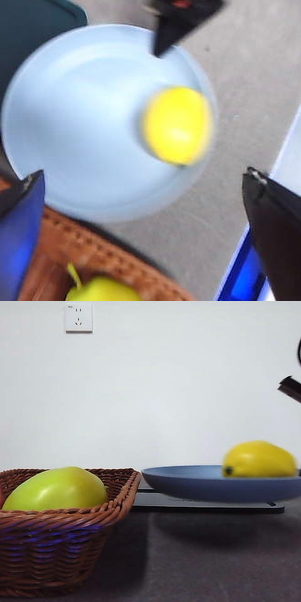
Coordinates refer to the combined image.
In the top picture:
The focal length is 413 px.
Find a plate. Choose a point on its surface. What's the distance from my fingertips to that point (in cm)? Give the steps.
Where the fingertips would meet: pixel (145, 182), depth: about 13.3 cm
Plate: pixel (75, 126), depth: about 46.6 cm
Ahead = object depth - fingertip depth = 46.6 - 13.3 = 33.3 cm
Right of the fingertips: about -7.9 cm
Down from the fingertips: about 0.4 cm
Straight-line distance = sqrt(ahead^2 + right^2 + down^2) = sqrt(33.3^2 + (-7.9)^2 + 0.4^2) = 34.2 cm
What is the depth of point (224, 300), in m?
0.406
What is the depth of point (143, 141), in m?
0.462
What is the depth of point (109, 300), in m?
0.336
